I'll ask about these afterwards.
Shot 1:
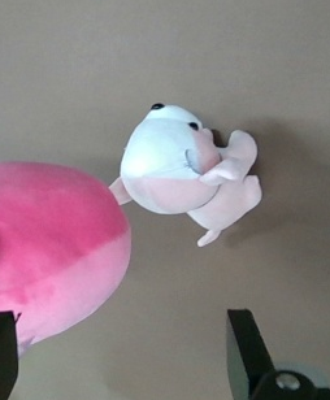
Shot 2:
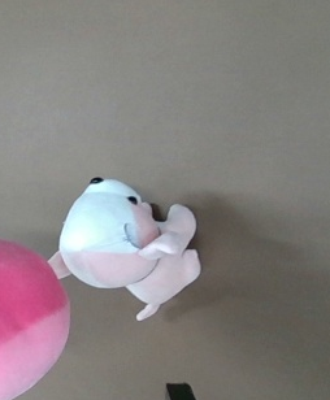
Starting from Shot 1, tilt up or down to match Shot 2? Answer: Up.
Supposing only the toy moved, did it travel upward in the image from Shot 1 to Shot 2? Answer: No.
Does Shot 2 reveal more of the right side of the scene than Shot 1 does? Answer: Yes.
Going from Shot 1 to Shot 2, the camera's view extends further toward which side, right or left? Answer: Right.
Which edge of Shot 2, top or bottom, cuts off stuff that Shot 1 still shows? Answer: Bottom.
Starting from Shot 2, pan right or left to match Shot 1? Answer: Left.
